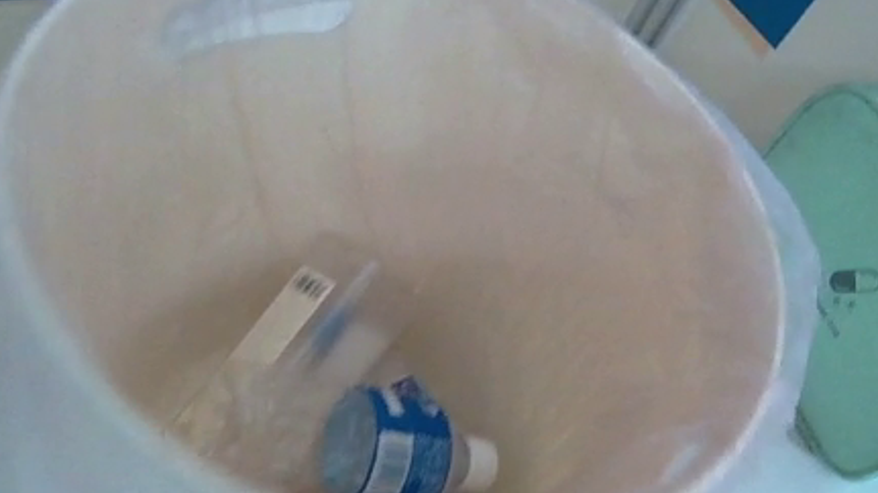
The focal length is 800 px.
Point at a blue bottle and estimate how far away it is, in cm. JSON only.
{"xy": [390, 453], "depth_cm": 38.7}
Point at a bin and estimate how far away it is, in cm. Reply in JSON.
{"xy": [528, 192], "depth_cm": 41.0}
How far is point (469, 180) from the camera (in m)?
0.42
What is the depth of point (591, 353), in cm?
39.4
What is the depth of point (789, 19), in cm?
72.6
